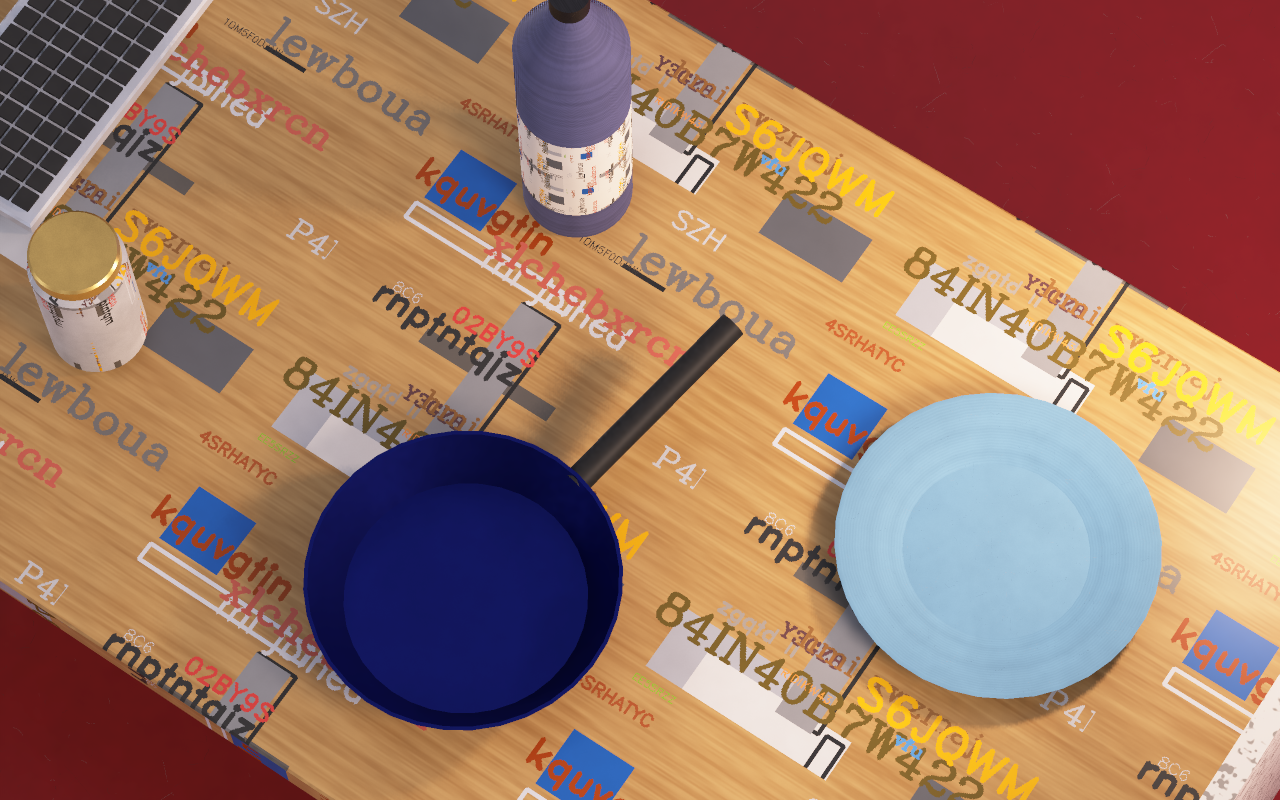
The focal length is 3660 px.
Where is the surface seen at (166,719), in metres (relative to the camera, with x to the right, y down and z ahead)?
(-0.449, 0.303, 3.467)

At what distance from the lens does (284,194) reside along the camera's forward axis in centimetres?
292.0

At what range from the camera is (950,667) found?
2745 mm

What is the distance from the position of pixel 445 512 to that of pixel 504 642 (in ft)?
0.38

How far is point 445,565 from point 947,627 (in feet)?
1.26

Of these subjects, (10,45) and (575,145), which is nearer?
(575,145)

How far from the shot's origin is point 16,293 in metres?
2.89

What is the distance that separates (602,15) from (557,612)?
45.5 cm

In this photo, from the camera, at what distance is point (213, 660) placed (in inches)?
108.88

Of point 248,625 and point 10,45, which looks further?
point 10,45

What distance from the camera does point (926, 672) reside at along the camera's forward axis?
2740 millimetres

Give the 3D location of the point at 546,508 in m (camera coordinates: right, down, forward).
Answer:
(-0.072, 0.083, 2.807)

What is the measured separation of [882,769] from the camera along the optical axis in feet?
8.96

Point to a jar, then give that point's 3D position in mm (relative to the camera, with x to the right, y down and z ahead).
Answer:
[86, 291], at (-413, -81, 2729)

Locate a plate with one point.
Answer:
(998, 545)

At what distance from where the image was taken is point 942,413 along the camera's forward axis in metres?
2.82

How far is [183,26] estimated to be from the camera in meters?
2.96

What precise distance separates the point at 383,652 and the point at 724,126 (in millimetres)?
519
